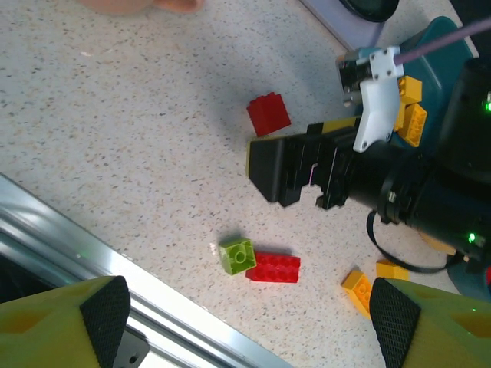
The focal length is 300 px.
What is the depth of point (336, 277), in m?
0.42
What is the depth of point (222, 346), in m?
0.34
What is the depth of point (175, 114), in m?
0.32
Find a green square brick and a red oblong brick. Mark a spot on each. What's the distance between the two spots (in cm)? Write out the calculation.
Green square brick: at (237, 255), depth ≈ 33.4 cm
Red oblong brick: at (273, 267), depth ≈ 34.8 cm
Gap across the image ≈ 4.5 cm
Depth gap = 34.8 − 33.4 = 1.4 cm
Distance = √(gap across the image² + depth gap²) = √(4.5² + 1.4²) = 4.7 cm
